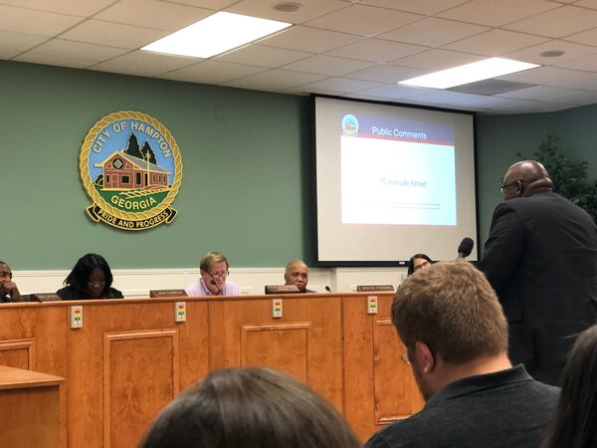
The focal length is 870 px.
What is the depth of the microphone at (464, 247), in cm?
373.4
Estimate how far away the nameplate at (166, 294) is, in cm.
515.6
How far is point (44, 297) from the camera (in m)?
4.688
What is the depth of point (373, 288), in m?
5.762
